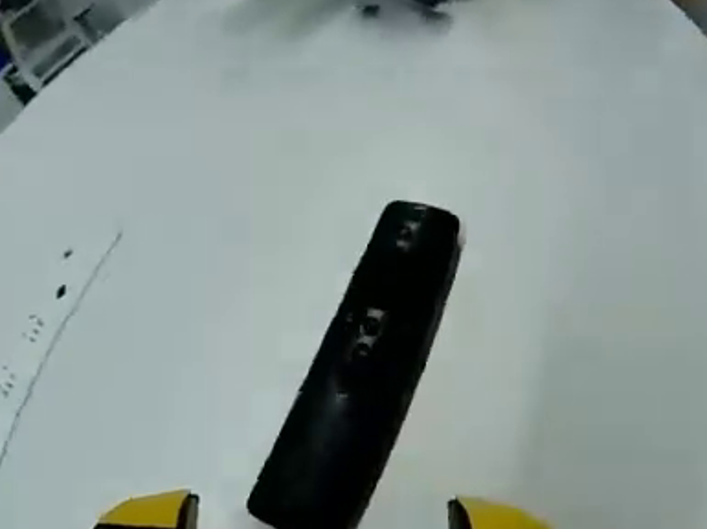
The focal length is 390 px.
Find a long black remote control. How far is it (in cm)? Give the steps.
Location: (360, 370)
Edge pixels: (318, 350), (412, 394)
Apparent size = √((412 - 318)² + (394 - 350)²) = 104 px
Actual size ≈ 4.1 cm
Distance = focal length · actual size / apparent size = 390 · 4.1 / 104 = 15.4 cm
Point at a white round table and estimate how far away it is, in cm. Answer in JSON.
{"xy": [639, 237], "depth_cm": 16.3}
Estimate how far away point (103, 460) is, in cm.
16.4
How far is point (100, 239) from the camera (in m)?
0.24
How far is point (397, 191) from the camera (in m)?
0.20
